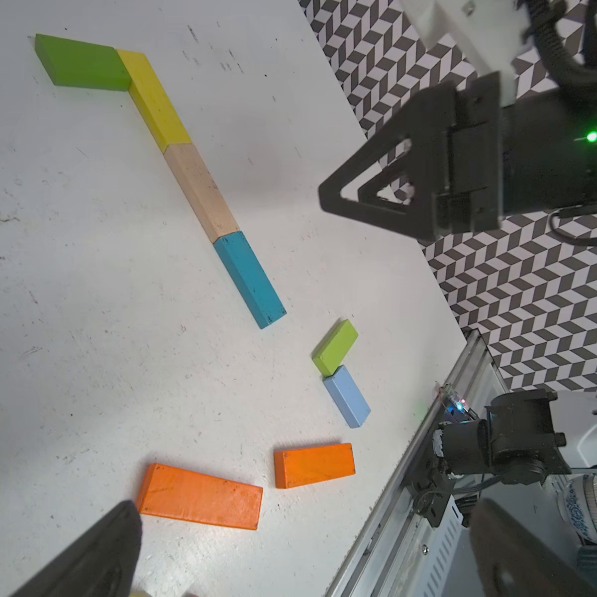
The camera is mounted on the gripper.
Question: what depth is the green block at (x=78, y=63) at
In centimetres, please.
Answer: Estimated at 27.5 centimetres.

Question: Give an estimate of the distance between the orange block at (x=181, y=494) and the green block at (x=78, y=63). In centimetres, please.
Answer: Approximately 32.9 centimetres.

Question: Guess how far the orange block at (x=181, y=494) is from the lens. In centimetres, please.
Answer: Its depth is about 22.9 centimetres.

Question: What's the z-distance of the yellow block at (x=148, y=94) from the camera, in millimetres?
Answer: 314 millimetres from the camera.

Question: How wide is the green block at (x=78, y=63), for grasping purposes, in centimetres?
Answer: Something like 3.9 centimetres.

